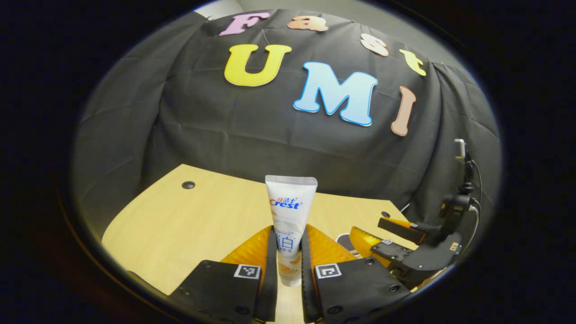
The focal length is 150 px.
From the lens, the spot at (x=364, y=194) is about 806 mm away.
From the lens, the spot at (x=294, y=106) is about 649 mm away.
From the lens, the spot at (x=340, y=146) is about 705 mm away.
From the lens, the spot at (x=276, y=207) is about 104 mm away.
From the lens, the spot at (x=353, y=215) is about 529 mm away.
